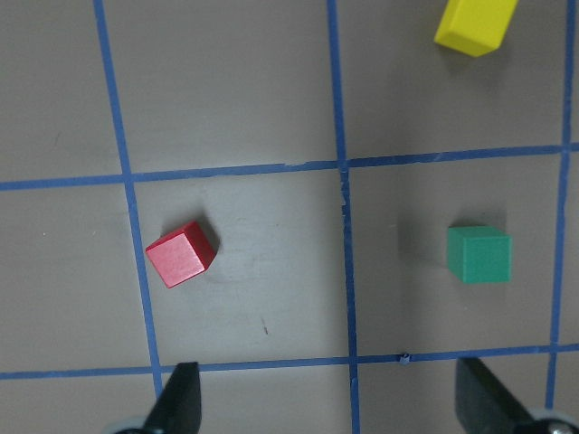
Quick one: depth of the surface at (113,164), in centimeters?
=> approx. 46.1 centimeters
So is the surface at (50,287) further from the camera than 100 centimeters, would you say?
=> no
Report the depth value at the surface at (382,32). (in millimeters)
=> approx. 422 millimeters
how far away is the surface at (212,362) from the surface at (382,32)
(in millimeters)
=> approx. 421 millimeters
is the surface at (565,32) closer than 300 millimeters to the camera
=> no
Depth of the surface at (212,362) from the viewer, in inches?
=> approx. 20.5 inches
